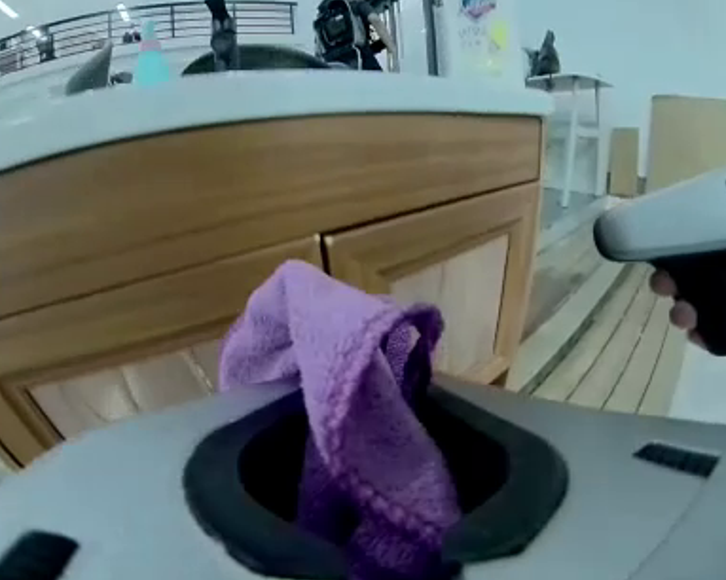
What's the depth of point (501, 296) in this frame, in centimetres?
34.9 cm
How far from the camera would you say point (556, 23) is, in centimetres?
133.1 cm
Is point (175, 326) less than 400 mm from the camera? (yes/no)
yes
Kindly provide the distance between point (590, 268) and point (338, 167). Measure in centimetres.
128.2 cm
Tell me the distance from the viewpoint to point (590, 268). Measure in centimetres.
101.4 cm
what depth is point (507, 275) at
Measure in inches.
13.1 in
